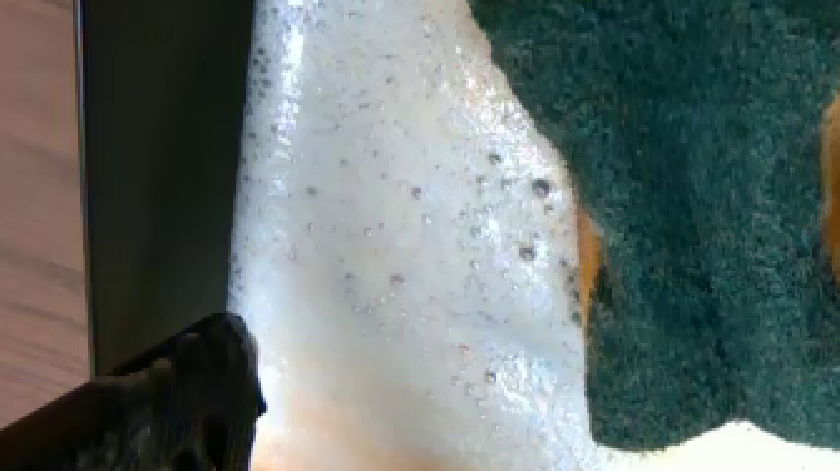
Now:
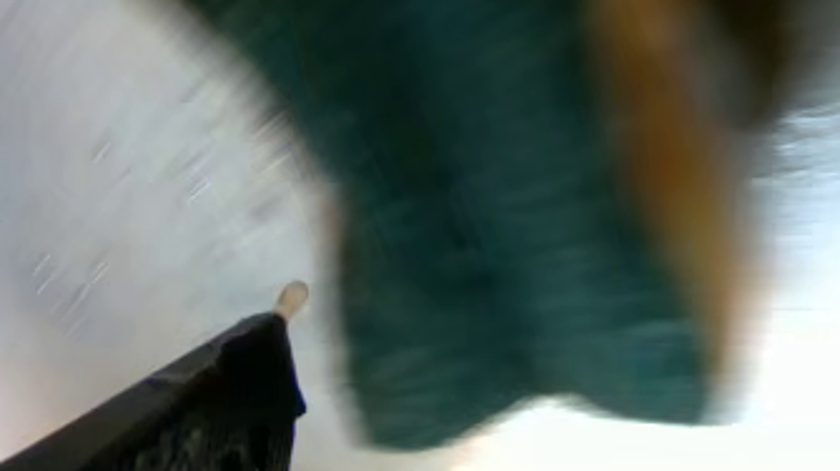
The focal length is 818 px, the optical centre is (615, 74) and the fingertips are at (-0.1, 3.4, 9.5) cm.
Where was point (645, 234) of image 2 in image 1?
out of view
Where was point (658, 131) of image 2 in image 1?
out of view
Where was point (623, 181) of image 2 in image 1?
[826, 249]
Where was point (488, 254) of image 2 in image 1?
[716, 297]
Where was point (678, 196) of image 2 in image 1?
out of view
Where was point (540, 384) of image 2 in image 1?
[747, 408]
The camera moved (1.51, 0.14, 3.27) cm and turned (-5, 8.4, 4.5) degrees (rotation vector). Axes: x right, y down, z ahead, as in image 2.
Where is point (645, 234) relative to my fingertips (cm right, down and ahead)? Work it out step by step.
Match in image 1: out of view, so can't triangulate
Estimated depth ≈ 10.0 cm
Right of the camera = (x - centre x) · depth / focal length = (645 - 615) · 10.0 / 818 = 0.4 cm
Down from the camera = (y - centre y) · depth / focal length = (234 - 74) · 10.0 / 818 = 2.0 cm
From the fingertips = (right, down, depth) - fingertips = (0.4, 2.0, 10.0) - (-0.1, 3.4, 9.5) = (0.5, -1.4, 0.5) cm
Between the fingers? maybe
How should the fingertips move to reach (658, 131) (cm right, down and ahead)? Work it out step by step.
Match in image 1: out of view, so can't triangulate
Estimated depth ≈ 10.3 cm
Right of the camera = (x - centre x) · depth / focal length = (658 - 615) · 10.3 / 818 = 0.5 cm
Down from the camera = (y - centre y) · depth / focal length = (131 - 74) · 10.3 / 818 = 0.7 cm
From the fingertips = (right, down, depth) - fingertips = (0.5, 0.7, 10.3) - (-0.1, 3.4, 9.5) = (0.6, -2.7, 0.8) cm
Between the fingers? no
